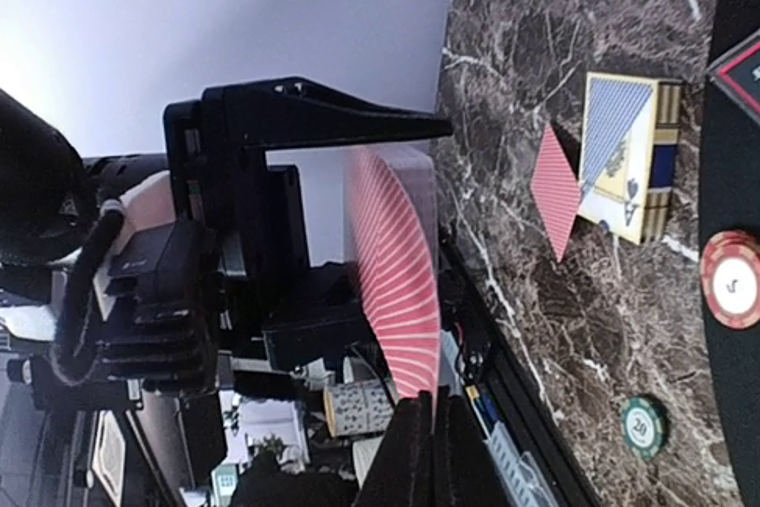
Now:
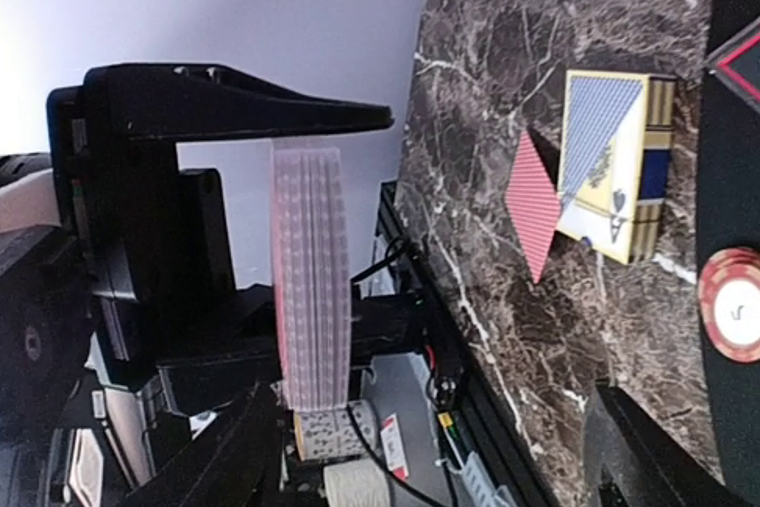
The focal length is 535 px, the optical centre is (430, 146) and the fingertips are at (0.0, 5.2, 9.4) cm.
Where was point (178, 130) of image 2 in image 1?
[286, 139]
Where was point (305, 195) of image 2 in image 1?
[395, 192]
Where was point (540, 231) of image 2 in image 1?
[563, 215]
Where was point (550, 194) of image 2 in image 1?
[571, 182]
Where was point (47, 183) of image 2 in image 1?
[165, 184]
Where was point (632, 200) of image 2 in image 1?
[644, 188]
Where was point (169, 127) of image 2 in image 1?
[278, 136]
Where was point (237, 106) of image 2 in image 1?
[331, 119]
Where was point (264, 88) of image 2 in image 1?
[346, 100]
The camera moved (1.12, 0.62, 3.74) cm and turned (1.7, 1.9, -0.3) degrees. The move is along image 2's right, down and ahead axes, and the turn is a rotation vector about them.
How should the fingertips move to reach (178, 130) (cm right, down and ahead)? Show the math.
In image 1: (286, 139)
Lens distortion: too large to triangulate
Depth: about 13.4 cm
Right of the camera: about -6.8 cm
Down from the camera: about -0.4 cm
Offset = (right, down, depth) - fingertips = (-6.8, -0.4, 13.4) - (0.0, 5.2, 9.4) = (-6.8, -5.6, 4.0) cm
Between the fingers? no
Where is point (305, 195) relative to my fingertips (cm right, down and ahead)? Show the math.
In image 1: (395, 192)
Lens distortion: small
With the camera's turn undone = (395, 192) rotated by (-1.7, -1.9, 0.3) degrees = (377, 208)
Parallax in x = 377 - 305 = 72 px
Pixels from centre = 377 - 430 = -53 px
Depth = (focal length * move right - pixels from centre * move ahead) / parallax = (535 * 1.12 - (-53) * 3.74) / 72 = (599.2 - (-198.22)) / 72 = 797.42 / 72 = 11.1 cm
Right of the camera = (x - centre x) * depth / focal length = (305 - 430) * 11.1 / 535 = -2.6 cm
Down from the camera = (y - centre y) * depth / focal length = (195 - 146) * 11.1 / 535 = 1.0 cm
Offset = (right, down, depth) - fingertips = (-2.6, 1.0, 11.1) - (0.0, 5.2, 9.4) = (-2.6, -4.2, 1.7) cm
Between the fingers? no
